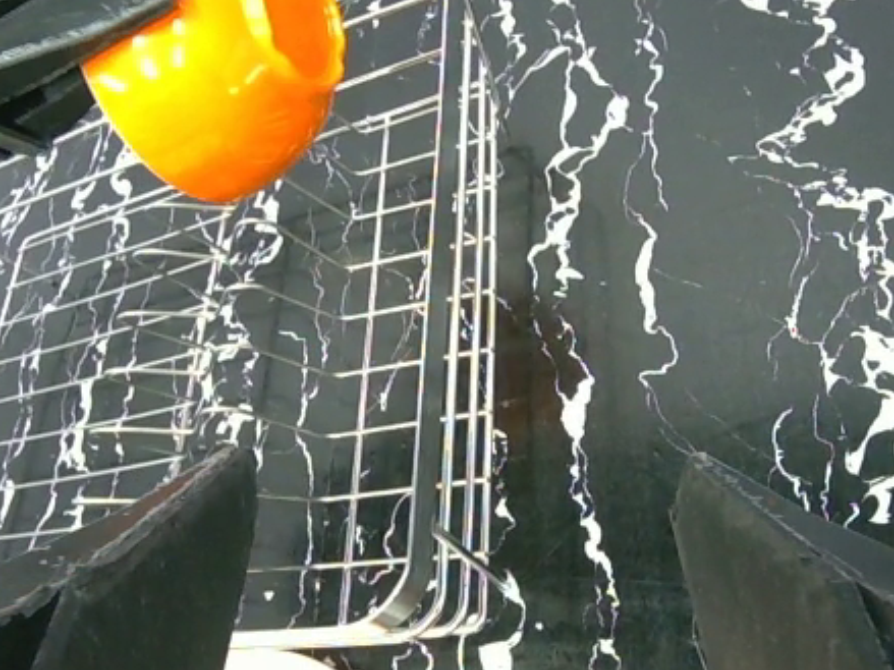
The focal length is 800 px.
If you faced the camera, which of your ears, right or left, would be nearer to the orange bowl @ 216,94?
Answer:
right
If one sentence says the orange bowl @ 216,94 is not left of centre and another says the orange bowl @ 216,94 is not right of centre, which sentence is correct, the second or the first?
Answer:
the second
